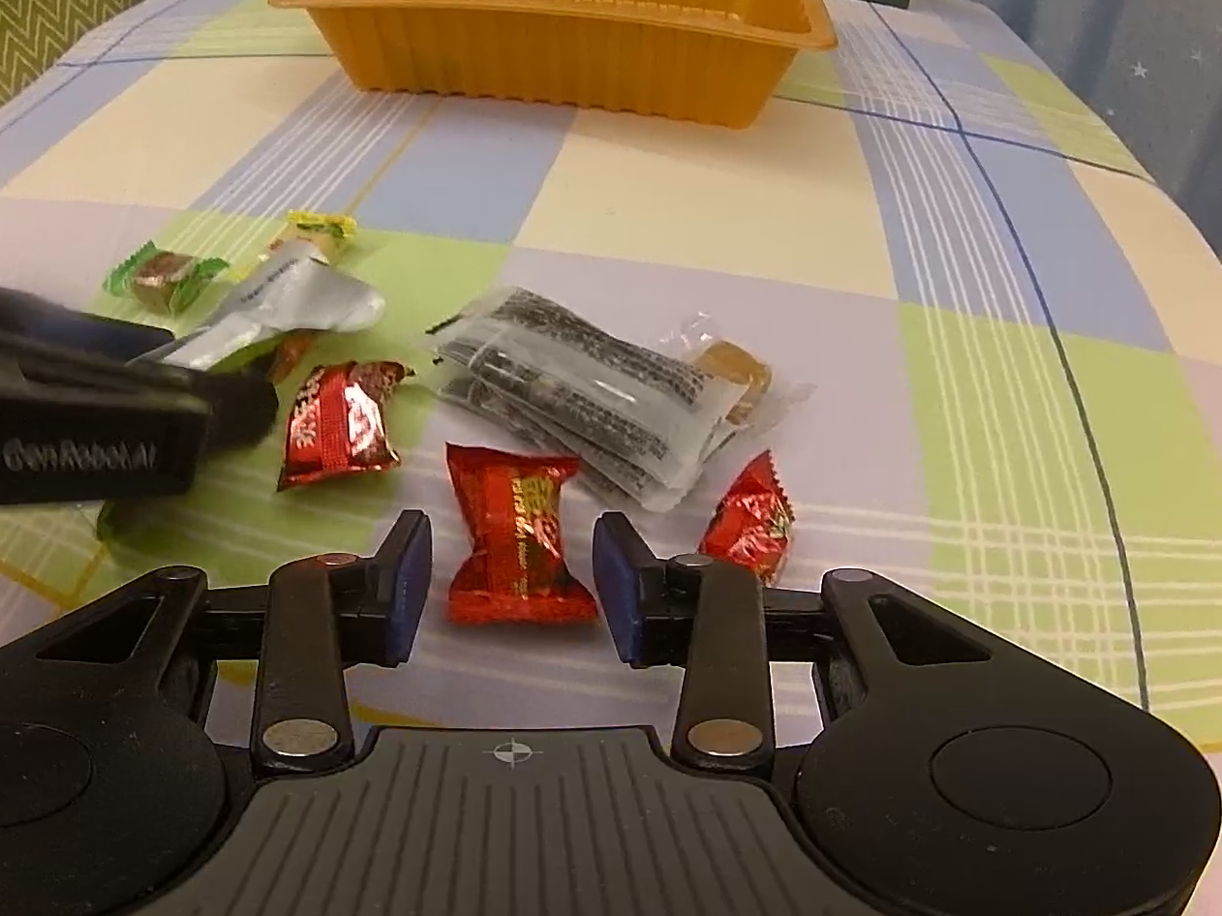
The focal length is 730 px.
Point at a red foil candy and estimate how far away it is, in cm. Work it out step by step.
Pixel: (515, 574)
Endpoints: (522, 456), (522, 621)
Span in pixels = 621 − 456 = 165 px
True span ≈ 3.6 cm
Depth = focal length × true span / span in pixels = 730 × 3.6 / 165 = 15.9 cm
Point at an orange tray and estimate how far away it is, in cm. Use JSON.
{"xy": [601, 23], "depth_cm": 29.6}
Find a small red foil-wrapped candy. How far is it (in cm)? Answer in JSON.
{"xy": [752, 522], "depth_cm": 15.8}
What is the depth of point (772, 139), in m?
0.331
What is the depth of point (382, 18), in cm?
32.2
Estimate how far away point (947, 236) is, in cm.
27.4
